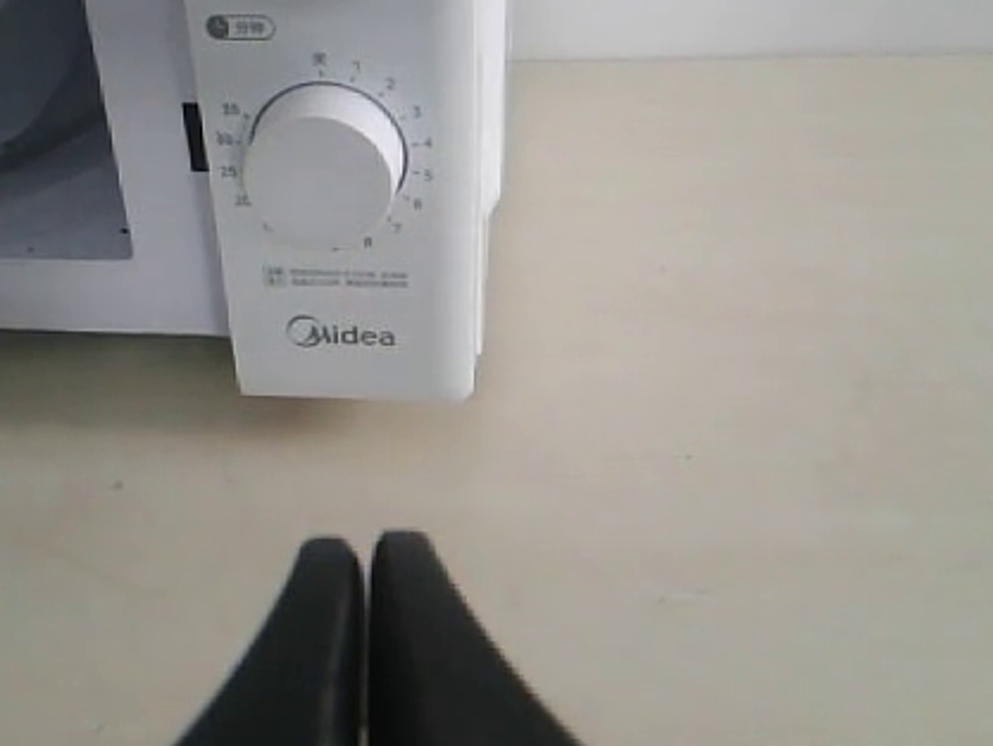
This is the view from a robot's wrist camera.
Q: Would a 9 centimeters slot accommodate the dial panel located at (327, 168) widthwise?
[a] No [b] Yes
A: b
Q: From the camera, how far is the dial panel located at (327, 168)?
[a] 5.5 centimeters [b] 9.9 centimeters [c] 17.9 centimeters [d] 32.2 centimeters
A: d
